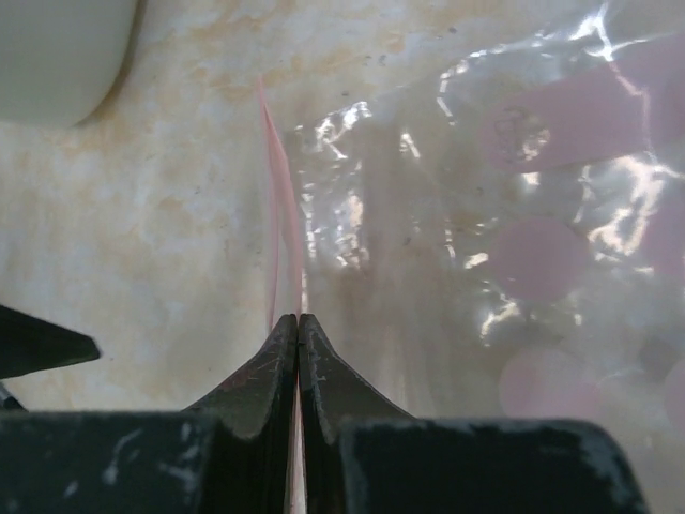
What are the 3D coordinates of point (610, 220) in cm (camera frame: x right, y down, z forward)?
(8.2, -1.1, 14.6)

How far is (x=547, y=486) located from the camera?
0.031 metres

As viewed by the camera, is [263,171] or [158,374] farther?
[158,374]

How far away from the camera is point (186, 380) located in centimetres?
23.6

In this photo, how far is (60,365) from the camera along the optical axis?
0.607ft

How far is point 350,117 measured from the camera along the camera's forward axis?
0.192 m

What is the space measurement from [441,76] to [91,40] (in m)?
0.188

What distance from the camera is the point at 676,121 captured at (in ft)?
0.456

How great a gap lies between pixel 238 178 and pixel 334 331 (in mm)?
88

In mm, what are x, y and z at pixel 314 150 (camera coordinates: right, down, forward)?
(-13, -46, 200)

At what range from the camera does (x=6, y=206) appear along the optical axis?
1.113ft

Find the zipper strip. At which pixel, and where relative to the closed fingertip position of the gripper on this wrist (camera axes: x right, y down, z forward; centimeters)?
[283, 205], offset (-1.3, -4.5, 5.9)

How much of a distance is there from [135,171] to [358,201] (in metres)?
0.148

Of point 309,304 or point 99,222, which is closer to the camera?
point 309,304

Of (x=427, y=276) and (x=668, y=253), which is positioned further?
(x=427, y=276)

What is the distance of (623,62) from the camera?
0.146 m

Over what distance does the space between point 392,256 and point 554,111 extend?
7.3cm

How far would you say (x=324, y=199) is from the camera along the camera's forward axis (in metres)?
0.196
